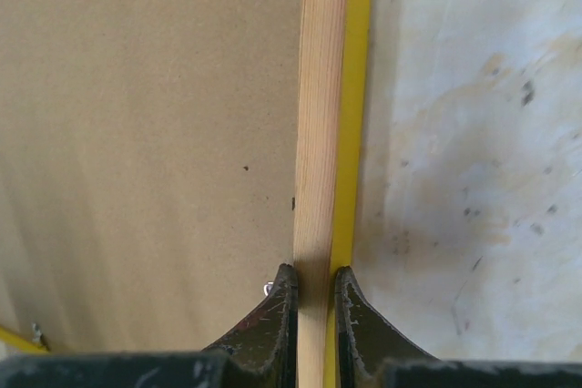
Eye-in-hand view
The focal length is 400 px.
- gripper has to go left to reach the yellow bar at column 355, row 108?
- No.
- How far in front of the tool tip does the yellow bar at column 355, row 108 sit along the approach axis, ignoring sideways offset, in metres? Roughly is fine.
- Around 0.03 m forward.
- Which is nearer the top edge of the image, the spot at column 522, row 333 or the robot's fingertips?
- The robot's fingertips are nearer the top of the image than the spot at column 522, row 333.
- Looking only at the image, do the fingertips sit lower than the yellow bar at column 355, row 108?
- Yes.
